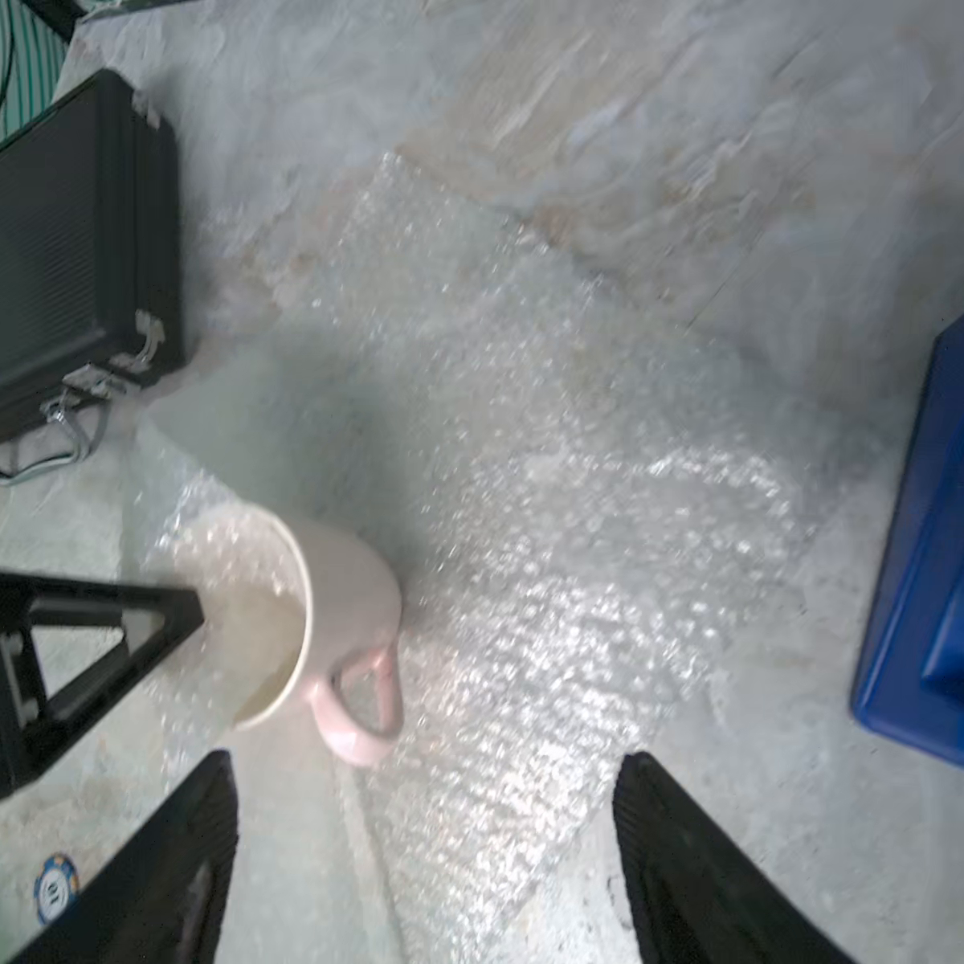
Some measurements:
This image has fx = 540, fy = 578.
Can you tell me whether the black case located at (26,279) is more than 33cm from the gripper's fingertips in a straight line? Write 1 for yes and 0 for no.
1
Which sideways direction, as seen in the image, moves the gripper away from the bubble wrap located at (584,479)?
left
To head to the bubble wrap located at (584,479), should the black case located at (26,279) move down or up in the image?
down
